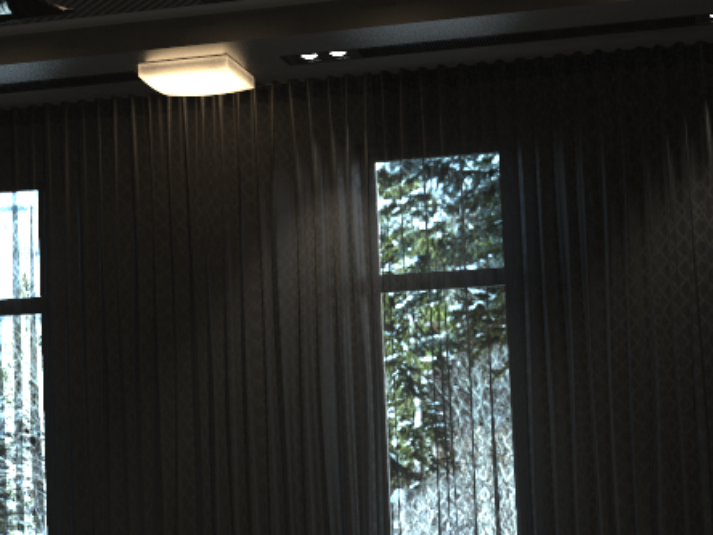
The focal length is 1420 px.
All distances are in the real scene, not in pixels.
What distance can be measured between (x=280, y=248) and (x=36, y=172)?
1.55 meters

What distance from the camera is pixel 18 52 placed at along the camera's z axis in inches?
297

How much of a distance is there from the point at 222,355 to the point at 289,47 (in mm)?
1785

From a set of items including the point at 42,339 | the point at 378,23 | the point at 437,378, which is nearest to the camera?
the point at 378,23

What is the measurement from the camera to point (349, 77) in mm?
7909

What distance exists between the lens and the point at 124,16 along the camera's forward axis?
24.0ft

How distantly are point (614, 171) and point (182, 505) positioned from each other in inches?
117

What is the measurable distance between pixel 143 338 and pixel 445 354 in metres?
1.70

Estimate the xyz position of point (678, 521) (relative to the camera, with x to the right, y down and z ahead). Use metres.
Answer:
(1.69, 1.33, 7.42)

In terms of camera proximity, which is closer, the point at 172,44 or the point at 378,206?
the point at 172,44

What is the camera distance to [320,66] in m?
7.88

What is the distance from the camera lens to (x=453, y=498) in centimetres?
767

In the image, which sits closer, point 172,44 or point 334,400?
point 172,44

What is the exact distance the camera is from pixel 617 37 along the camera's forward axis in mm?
7550

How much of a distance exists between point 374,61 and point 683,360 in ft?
7.56

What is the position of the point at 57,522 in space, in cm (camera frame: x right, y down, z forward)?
(-169, 144, 795)

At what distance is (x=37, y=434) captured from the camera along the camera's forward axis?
8071mm

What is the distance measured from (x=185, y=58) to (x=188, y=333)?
1.55 meters

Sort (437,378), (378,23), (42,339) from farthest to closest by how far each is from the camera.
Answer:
(42,339) → (437,378) → (378,23)

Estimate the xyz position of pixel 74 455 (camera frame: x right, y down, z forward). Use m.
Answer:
(-1.60, 1.07, 8.03)

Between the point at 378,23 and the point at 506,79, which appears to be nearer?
the point at 378,23

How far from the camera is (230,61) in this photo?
7574 mm

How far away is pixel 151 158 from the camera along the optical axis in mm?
8105
